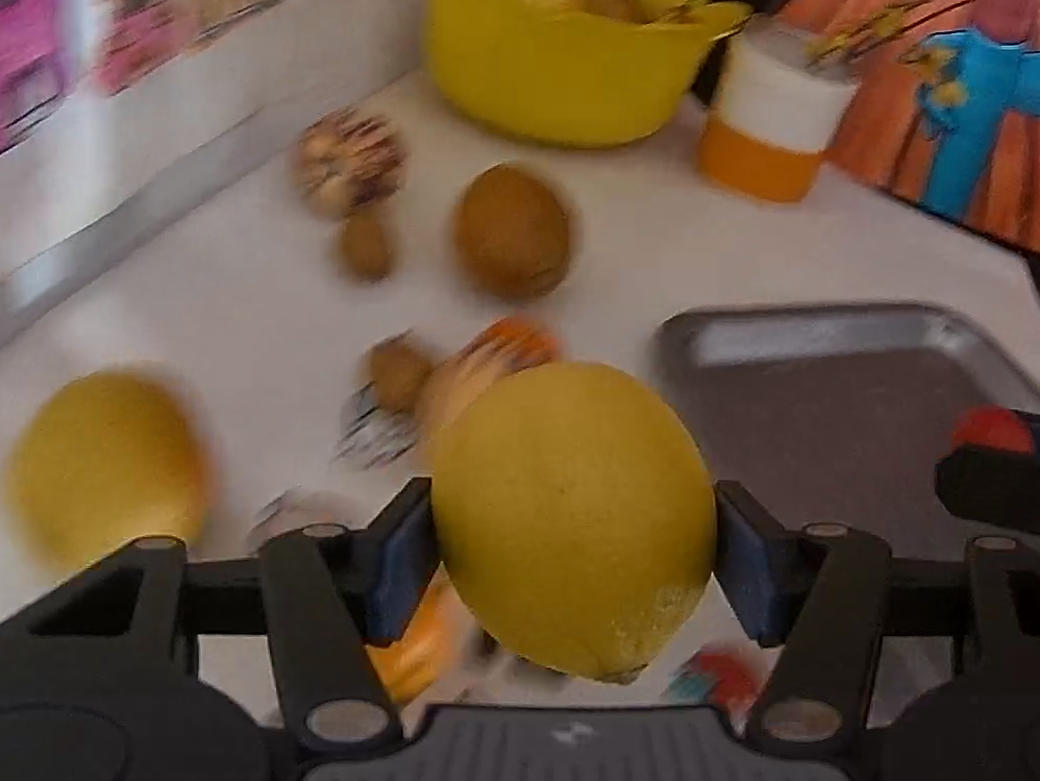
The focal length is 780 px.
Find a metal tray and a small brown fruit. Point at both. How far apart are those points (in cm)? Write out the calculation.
Metal tray: pixel (831, 412), depth ~ 32.1 cm
Small brown fruit: pixel (513, 228), depth ~ 30.9 cm
Gap across the image ~ 15.6 cm
Depth gap = 32.1 - 30.9 = 1.2 cm
Distance = sqrt(gap across the image**2 + depth gap**2) = sqrt(15.6**2 + 1.2**2) = 15.6 cm
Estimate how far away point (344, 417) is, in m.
0.254
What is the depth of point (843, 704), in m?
0.060
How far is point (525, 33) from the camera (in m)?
0.394
